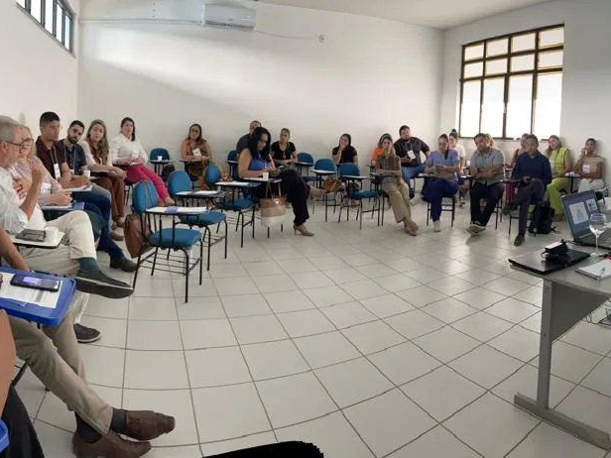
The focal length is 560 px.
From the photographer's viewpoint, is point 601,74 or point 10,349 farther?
point 601,74

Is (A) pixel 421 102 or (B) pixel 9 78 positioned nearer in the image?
(B) pixel 9 78

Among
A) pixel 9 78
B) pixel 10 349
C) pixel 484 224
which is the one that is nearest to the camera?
pixel 10 349

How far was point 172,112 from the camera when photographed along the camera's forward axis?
30.0ft

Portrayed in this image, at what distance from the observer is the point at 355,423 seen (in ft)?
8.05

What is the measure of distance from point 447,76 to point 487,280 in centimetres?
742

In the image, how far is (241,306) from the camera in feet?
13.1

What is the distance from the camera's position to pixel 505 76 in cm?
988

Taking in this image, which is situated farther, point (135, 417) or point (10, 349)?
point (135, 417)

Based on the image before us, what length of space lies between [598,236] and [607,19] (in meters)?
6.64

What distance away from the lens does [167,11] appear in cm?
880

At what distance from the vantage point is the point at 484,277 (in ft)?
15.9

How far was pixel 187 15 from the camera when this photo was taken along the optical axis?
29.1ft

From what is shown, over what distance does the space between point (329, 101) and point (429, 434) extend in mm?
8432

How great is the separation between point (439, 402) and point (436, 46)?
9.85 metres

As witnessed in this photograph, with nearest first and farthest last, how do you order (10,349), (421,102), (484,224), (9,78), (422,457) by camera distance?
(10,349), (422,457), (9,78), (484,224), (421,102)

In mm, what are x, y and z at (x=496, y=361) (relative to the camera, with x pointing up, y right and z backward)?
(-734, 1063, -3076)

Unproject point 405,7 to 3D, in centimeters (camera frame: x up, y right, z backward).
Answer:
(371, 169, -938)

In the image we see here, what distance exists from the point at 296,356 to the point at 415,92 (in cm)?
887

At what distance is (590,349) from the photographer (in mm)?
3242

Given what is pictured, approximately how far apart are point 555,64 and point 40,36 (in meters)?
7.40

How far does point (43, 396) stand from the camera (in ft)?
8.76

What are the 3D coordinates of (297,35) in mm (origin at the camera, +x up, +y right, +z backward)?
(3336, -125, -9741)
